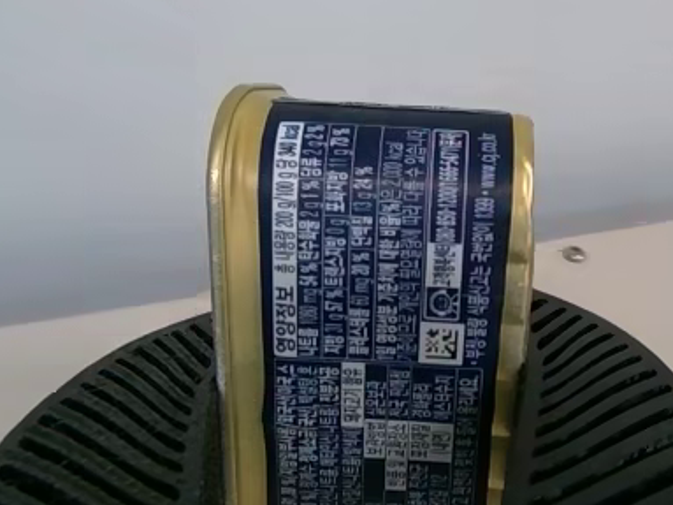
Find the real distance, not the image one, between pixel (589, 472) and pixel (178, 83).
~31.6 cm
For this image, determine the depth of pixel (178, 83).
~35.7 cm
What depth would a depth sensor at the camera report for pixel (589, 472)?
~8.1 cm
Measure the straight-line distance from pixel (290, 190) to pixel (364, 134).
~1.4 cm
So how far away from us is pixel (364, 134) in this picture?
~10.2 cm
